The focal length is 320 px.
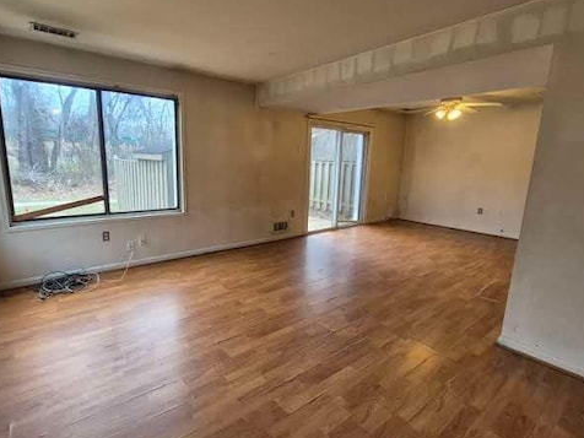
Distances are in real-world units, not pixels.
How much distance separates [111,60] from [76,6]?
47.7 inches

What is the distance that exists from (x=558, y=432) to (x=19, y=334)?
3493 mm

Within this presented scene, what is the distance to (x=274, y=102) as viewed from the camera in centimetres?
433

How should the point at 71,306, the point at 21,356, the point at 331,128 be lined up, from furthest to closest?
the point at 331,128 > the point at 71,306 > the point at 21,356

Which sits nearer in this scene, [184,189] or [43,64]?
[43,64]

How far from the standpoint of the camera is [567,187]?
2.17m

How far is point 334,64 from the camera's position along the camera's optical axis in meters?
3.43

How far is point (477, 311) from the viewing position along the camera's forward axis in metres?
3.04

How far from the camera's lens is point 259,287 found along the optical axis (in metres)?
3.36

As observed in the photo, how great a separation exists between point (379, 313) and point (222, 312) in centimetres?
140

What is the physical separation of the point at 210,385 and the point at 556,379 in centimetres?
221

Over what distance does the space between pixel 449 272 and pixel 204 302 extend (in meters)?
2.93

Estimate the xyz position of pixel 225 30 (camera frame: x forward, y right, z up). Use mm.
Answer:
(2569, -558, 1539)

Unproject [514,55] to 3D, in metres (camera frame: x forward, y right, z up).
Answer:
(2.34, 1.53, 1.13)

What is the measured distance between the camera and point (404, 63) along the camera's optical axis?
9.27ft

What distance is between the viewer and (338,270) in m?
3.97

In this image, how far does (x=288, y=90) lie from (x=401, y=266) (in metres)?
2.66

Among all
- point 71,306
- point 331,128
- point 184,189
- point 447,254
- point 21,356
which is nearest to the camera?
point 21,356

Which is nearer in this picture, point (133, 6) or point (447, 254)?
point (133, 6)

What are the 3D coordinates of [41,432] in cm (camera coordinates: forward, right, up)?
(149, -125, -106)

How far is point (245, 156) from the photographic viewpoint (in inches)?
182

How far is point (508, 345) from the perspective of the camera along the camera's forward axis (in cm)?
249

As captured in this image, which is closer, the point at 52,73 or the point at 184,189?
the point at 52,73
